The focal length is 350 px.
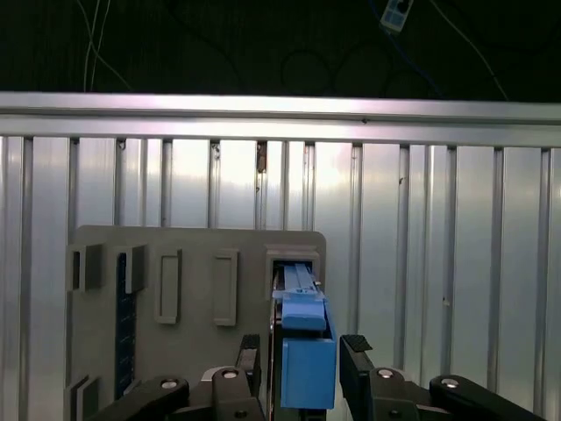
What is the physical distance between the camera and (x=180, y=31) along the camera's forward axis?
3.644 feet

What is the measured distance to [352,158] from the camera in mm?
295

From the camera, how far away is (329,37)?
1.10 meters

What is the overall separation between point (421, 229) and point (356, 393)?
0.20 meters

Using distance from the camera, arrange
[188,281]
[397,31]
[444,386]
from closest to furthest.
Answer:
[444,386]
[188,281]
[397,31]

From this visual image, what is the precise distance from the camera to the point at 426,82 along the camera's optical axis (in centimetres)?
109.9

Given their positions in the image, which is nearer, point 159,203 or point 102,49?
point 159,203

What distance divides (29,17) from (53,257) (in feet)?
4.15

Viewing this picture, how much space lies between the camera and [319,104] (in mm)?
289

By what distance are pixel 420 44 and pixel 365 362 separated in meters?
1.22

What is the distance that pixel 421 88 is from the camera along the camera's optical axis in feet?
3.61

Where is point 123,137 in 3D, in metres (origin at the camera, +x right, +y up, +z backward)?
(-0.132, 0.066, -0.293)

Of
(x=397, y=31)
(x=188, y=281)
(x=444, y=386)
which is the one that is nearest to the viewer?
(x=444, y=386)

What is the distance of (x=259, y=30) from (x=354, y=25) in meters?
0.30

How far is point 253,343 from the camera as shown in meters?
0.15

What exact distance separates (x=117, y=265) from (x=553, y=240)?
1.162ft

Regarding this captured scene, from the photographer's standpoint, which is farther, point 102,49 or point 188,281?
point 102,49

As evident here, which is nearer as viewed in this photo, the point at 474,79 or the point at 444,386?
the point at 444,386

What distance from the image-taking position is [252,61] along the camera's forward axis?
1.10 meters

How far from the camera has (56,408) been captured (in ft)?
0.96

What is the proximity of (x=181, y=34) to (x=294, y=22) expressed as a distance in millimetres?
368

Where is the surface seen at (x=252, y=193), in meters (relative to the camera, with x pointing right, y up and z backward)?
(-0.023, 0.019, -0.291)

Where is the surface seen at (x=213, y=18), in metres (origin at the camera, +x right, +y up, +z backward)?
(-0.211, 0.632, -1.107)
